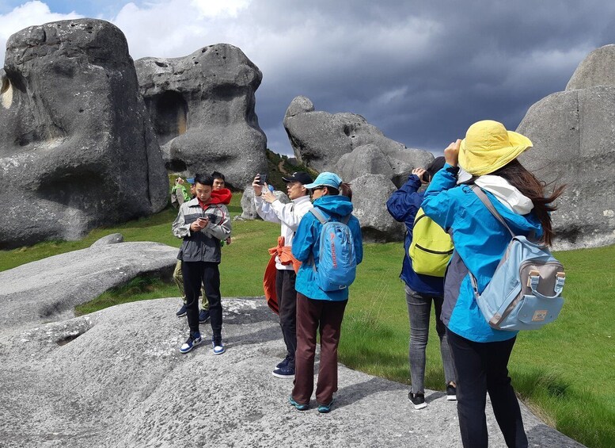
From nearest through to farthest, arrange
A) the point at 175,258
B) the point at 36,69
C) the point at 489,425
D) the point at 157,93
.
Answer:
1. the point at 489,425
2. the point at 175,258
3. the point at 36,69
4. the point at 157,93

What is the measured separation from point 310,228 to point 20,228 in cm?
1849

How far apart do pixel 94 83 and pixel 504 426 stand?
800 inches

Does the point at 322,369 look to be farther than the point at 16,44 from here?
No

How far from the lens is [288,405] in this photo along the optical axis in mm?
4598

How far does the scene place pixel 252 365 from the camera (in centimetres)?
554

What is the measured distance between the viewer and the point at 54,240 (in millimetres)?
20297

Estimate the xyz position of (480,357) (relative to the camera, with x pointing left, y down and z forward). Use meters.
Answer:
(-0.99, 0.76, 3.19)

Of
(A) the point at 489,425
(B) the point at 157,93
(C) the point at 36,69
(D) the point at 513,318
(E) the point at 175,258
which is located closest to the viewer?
(D) the point at 513,318

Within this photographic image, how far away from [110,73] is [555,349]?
736 inches

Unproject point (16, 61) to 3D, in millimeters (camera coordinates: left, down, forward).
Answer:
(10797, -6015, 20672)

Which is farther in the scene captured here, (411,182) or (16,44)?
(16,44)

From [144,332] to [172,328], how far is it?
38 cm

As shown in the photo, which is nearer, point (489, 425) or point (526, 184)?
point (526, 184)

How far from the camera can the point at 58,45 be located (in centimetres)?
2033

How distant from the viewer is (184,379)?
5.50 meters

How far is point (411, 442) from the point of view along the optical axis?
391cm

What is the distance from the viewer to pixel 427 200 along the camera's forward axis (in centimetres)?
336

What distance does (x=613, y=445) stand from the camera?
426 centimetres

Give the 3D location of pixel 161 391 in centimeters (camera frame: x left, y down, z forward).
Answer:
(144, 164, 548)

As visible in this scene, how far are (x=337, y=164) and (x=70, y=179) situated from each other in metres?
13.8

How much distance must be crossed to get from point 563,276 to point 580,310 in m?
6.99

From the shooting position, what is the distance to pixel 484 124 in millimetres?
3336
